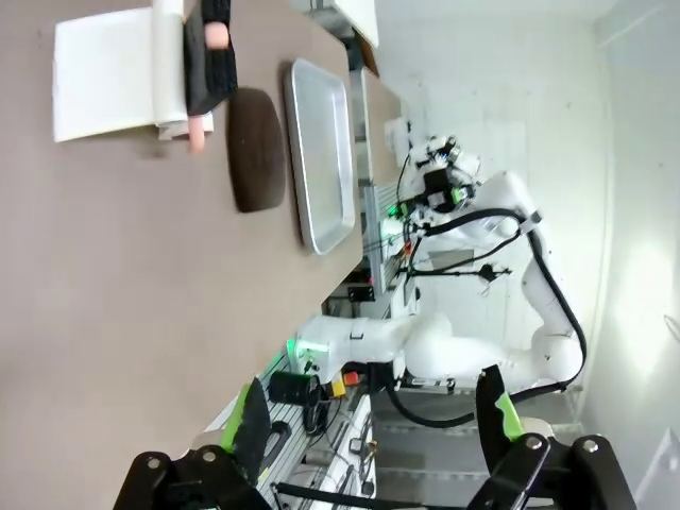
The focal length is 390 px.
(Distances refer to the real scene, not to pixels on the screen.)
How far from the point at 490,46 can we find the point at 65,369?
3821mm

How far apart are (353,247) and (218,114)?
60.6 centimetres

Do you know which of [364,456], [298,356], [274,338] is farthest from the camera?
[364,456]

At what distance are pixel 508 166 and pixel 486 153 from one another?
24.0 cm

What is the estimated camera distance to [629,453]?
2.10 meters

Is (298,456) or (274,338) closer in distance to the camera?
(274,338)

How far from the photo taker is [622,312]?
2669 millimetres

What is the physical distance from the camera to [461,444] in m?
3.27

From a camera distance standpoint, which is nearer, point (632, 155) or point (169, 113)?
point (169, 113)

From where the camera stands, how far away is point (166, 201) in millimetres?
365

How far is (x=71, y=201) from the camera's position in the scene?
0.25 metres

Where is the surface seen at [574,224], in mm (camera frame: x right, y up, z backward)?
(2183, 337, -3143)

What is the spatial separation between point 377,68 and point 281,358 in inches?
129.88

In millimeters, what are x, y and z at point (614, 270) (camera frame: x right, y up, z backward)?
(2481, -87, -2880)

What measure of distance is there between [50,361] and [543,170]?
3699 mm

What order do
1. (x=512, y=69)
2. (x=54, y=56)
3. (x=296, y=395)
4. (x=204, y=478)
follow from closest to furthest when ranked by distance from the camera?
(x=204, y=478), (x=54, y=56), (x=296, y=395), (x=512, y=69)

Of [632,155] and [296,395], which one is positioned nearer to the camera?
[296,395]

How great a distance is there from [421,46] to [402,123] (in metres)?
1.48

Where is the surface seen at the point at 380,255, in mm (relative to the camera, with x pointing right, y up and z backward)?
(219, 28, -2088)

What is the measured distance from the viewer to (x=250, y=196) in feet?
1.62

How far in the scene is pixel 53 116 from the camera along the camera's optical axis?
22.5cm

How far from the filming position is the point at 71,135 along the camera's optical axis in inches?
9.25

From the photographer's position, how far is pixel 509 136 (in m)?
3.19
